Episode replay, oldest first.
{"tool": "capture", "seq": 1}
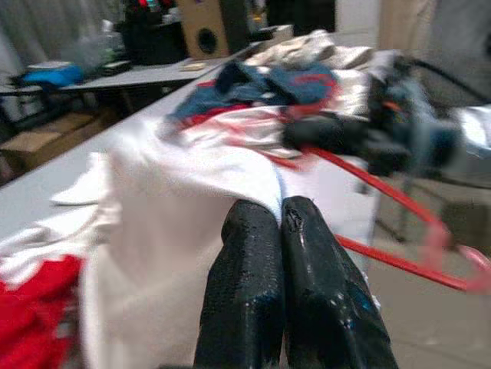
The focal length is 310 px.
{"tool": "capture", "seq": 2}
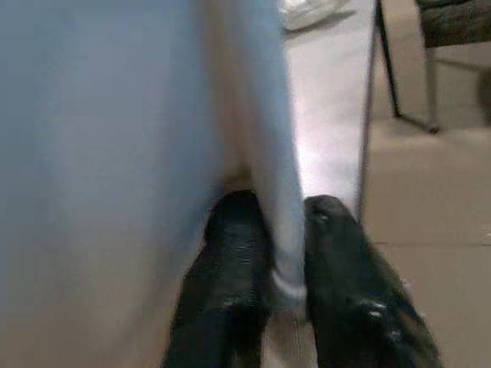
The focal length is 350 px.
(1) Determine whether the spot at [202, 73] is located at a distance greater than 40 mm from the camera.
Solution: Yes.
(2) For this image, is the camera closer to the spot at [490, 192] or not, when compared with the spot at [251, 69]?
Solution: No.
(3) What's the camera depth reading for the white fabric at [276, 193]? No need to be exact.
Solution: 69 mm.
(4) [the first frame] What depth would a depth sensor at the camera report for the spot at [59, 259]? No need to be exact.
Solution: 372 mm.
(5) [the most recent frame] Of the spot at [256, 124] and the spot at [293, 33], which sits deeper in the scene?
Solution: The spot at [293, 33].
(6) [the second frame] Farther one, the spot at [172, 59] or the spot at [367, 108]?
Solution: The spot at [367, 108].
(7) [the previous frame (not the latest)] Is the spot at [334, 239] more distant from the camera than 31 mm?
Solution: Yes.
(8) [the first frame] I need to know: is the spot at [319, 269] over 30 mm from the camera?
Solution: Yes.
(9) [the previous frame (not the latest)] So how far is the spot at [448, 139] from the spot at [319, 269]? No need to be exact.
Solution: 245 mm.
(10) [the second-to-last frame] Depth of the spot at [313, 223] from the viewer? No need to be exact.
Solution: 75 mm.
